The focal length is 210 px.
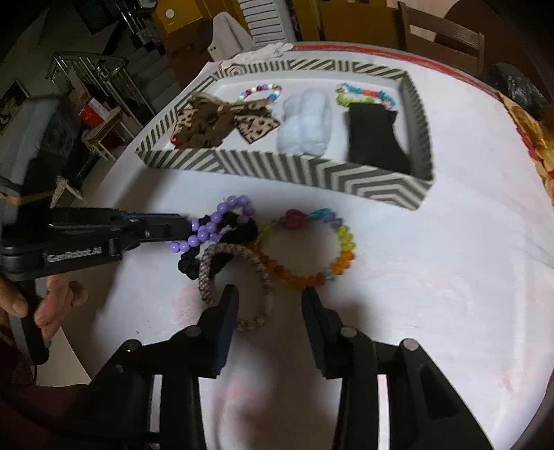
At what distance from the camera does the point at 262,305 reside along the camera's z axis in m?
0.14

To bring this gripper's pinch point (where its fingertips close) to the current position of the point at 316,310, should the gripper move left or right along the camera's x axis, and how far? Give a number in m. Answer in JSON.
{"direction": "right", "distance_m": 0.021}

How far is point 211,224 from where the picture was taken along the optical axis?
16.3 cm

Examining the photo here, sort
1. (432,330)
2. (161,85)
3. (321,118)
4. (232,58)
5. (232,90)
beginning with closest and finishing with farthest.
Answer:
(432,330), (321,118), (232,90), (232,58), (161,85)

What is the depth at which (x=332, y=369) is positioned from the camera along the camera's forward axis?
0.06 m

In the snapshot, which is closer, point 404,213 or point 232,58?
point 404,213

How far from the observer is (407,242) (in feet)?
0.44

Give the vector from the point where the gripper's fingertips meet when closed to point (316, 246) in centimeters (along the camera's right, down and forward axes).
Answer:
(3.4, -2.9, 2.1)

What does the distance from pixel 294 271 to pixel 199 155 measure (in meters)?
0.14

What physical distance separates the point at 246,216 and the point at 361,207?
0.301ft

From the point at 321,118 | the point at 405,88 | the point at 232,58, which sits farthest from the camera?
the point at 232,58

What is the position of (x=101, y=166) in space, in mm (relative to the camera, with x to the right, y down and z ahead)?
(-2341, -992, 2190)

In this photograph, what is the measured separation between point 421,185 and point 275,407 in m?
0.18

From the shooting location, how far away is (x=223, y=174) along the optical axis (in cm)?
20.7

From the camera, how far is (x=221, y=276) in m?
0.16

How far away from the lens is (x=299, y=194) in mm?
174

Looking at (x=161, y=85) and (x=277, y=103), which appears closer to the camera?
(x=277, y=103)

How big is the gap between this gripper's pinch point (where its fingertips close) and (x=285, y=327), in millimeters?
26

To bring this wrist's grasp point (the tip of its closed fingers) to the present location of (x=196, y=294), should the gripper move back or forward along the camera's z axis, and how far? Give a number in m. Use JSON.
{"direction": "forward", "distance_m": 0.030}

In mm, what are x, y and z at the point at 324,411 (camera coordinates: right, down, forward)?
(37, 114, 99)

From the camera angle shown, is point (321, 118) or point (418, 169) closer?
point (418, 169)

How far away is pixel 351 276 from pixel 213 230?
108 millimetres

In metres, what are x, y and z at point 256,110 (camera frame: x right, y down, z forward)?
(-0.013, -0.145, 0.214)

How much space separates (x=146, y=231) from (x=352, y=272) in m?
0.15

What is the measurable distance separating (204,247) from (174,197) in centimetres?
8.2

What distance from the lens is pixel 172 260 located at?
17.9 centimetres

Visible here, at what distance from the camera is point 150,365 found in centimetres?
5.9
